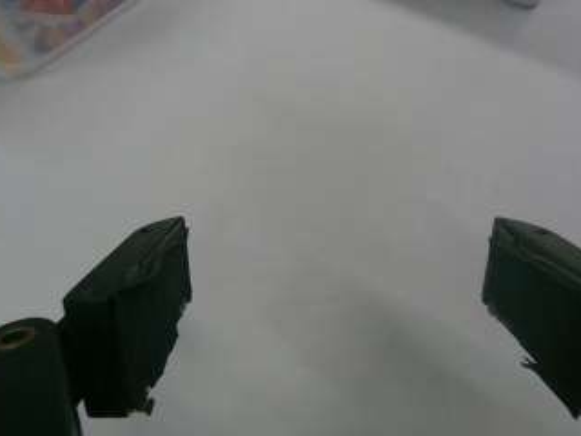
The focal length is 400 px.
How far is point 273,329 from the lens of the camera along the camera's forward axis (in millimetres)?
137

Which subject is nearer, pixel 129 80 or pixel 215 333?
pixel 215 333

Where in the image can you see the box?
(19, 28)

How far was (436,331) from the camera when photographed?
137 mm

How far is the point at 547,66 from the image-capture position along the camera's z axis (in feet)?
0.627

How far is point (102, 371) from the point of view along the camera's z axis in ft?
0.212

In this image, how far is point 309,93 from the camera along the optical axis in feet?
0.604

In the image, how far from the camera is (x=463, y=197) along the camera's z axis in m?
0.160

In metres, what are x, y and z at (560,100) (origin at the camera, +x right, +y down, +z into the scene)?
(0.128, -0.056, 0.182)

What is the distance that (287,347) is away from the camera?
0.134m

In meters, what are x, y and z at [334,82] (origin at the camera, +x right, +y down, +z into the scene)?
(0.021, -0.064, 0.187)

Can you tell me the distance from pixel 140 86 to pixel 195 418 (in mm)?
144

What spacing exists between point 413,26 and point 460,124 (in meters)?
0.066

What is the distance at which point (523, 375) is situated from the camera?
0.428 feet

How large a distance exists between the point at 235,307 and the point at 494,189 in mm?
115

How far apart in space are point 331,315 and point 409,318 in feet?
0.091
